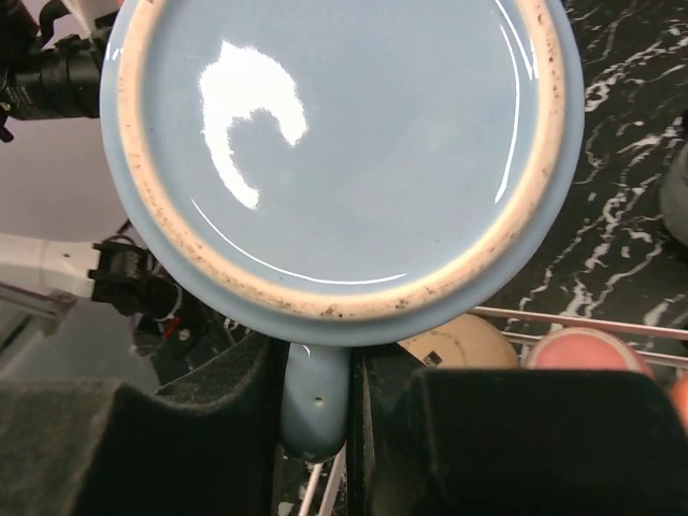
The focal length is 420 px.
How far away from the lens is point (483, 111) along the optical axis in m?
0.090

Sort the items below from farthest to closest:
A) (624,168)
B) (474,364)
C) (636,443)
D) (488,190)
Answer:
(624,168)
(474,364)
(488,190)
(636,443)

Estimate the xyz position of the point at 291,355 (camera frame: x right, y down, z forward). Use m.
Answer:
(-0.013, 0.022, 0.100)

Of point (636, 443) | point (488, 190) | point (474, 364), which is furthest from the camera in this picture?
point (474, 364)

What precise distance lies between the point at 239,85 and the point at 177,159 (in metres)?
0.021

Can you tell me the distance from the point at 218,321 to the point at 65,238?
1.502 feet

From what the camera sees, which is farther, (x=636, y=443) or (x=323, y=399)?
(x=323, y=399)

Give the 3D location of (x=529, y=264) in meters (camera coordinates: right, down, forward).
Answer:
(0.188, 0.003, 0.429)

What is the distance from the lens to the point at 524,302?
0.415m

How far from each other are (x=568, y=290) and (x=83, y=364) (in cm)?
78.8

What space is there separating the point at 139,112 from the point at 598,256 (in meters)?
0.421

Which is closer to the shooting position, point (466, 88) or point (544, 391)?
point (544, 391)

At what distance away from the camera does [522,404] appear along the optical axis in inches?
1.43

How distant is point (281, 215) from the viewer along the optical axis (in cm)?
9.3

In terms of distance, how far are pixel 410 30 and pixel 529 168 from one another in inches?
1.56

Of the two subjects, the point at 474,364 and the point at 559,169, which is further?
the point at 474,364

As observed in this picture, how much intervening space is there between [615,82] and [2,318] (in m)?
1.224

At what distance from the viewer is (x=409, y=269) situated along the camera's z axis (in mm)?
89

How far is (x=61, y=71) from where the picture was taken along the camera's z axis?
33.9 centimetres

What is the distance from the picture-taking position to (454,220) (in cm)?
8.9

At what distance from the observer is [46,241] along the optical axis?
0.542 meters

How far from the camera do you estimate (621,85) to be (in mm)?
463

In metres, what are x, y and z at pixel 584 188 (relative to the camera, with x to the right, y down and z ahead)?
(0.248, -0.076, 0.434)
